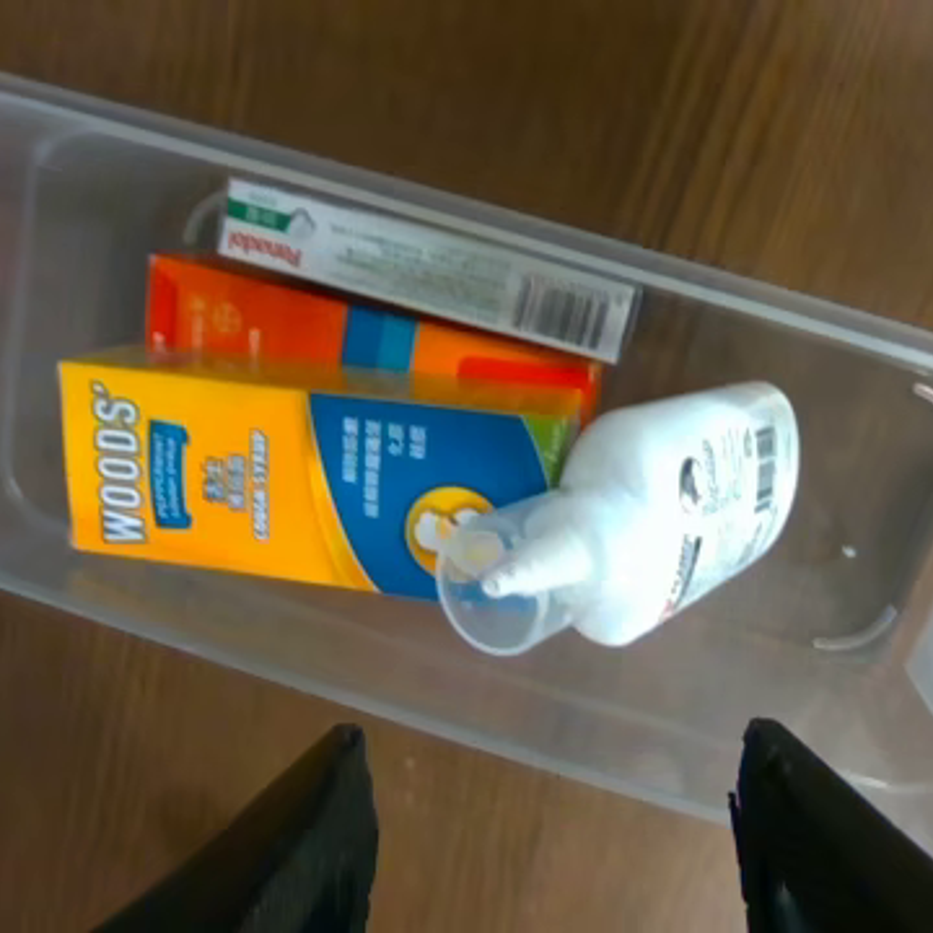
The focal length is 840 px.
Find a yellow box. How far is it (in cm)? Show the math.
Position in the image: (286, 470)
Edges: (302, 578), (322, 369)
Size in the image = sqrt((322 - 302)**2 + (578 - 369)**2) = 210 px
Real size ~ 5.9 cm
Distance from the camera = focal length * real size / size in the image = 840 * 5.9 / 210 = 23.6 cm
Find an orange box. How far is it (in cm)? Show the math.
Position in the image: (224, 312)
Edges: (150, 300), (601, 371)
Size in the image = sqrt((601 - 150)**2 + (371 - 300)**2) = 457 px
Real size ~ 14.2 cm
Distance from the camera = focal length * real size / size in the image = 840 * 14.2 / 457 = 26.1 cm
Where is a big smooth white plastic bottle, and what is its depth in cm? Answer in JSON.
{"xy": [592, 558], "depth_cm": 19.9}
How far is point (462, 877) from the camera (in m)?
0.36
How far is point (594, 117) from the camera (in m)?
0.28
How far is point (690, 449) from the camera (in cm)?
21.6
